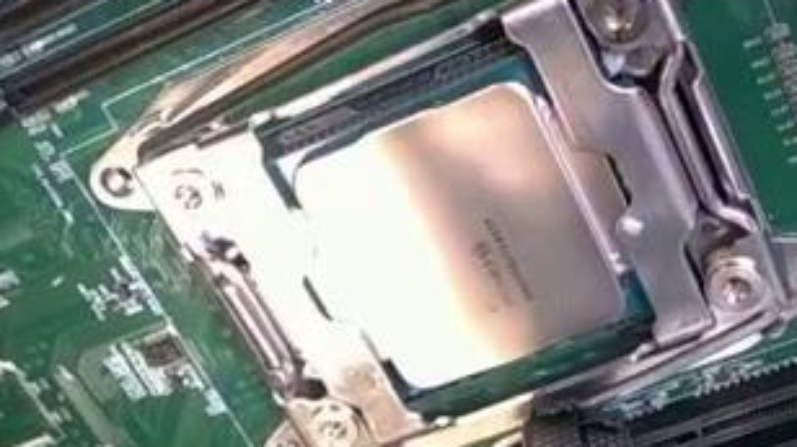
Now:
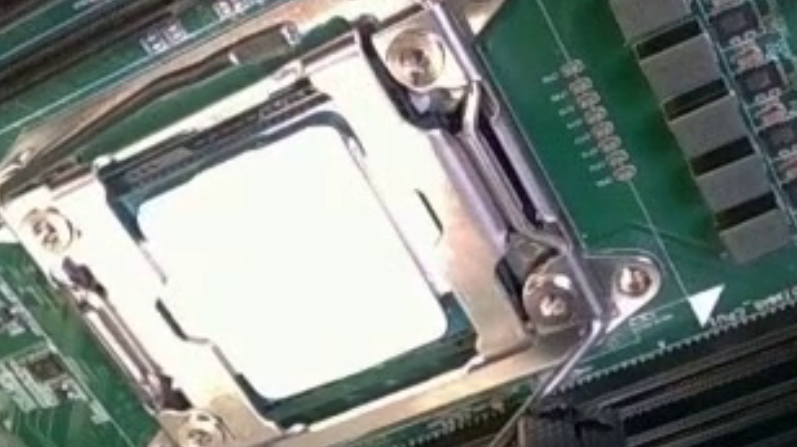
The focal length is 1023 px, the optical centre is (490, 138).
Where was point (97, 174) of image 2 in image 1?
[253, 132]
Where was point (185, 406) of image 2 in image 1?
[319, 396]
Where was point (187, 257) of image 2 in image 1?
[341, 228]
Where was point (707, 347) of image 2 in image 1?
out of view
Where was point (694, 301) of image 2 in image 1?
out of view
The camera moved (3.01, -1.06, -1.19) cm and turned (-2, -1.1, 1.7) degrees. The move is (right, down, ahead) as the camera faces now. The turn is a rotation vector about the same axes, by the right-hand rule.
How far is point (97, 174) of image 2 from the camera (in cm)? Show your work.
In image 1: (253, 132)
Lens distortion: small
With the camera's turn undone = (253, 132) rotated by (2, 1.1, -1.7) degrees = (273, 103)
Parallax in x = 273 - 97 = 176 px
Pixels from centre = 273 - 490 = -217 px
Depth = (focal length × move right - pixels from centre × move ahead) / parallax = (1023 × 3.01 - (-217) × (-1.19)) / 176 = (3079.23 - 258.23) / 176 = 2821 / 176 = 16.0 cm
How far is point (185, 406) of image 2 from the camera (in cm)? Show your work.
In image 1: (319, 396)
Lens distortion: small
With the camera's turn undone = (319, 396) rotated by (2, 1.1, -1.7) degrees = (348, 362)
Parallax in x = 348 - 185 = 163 px
Pixels from centre = 348 - 490 = -142 px
Depth = (focal length × move right - pixels from centre × move ahead) / parallax = (1023 × 3.01 - (-142) × (-1.19)) / 163 = (3079.23 - 168.98) / 163 = 2910.25 / 163 = 17.9 cm
